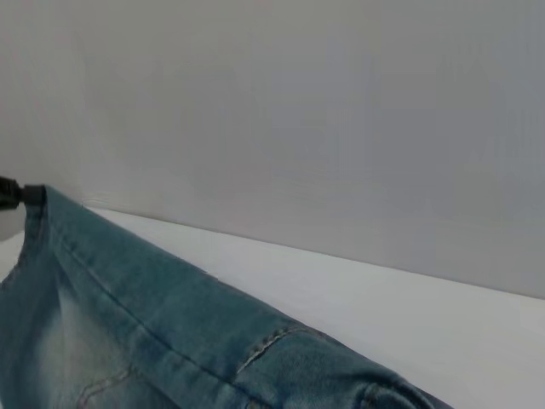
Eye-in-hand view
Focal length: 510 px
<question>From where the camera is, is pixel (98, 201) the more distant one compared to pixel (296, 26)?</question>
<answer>Yes.</answer>
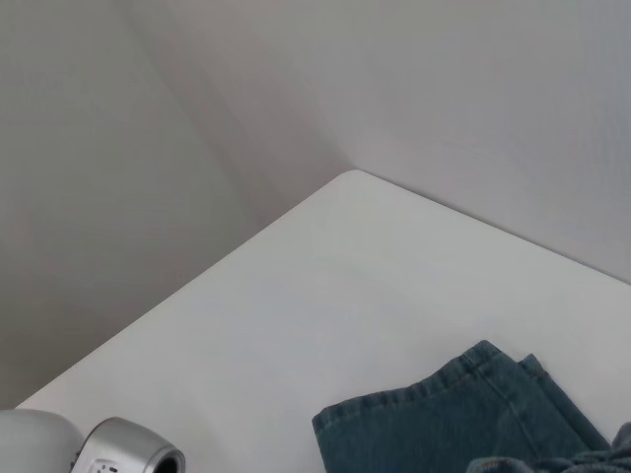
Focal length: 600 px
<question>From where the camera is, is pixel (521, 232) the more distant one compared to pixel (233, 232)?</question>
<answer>No.</answer>
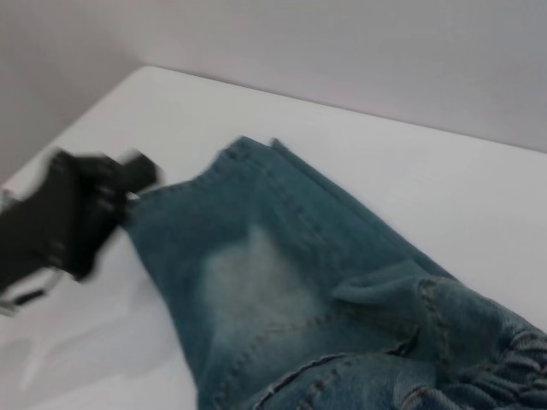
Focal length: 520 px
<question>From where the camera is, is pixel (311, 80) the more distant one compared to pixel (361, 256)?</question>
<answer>Yes.</answer>
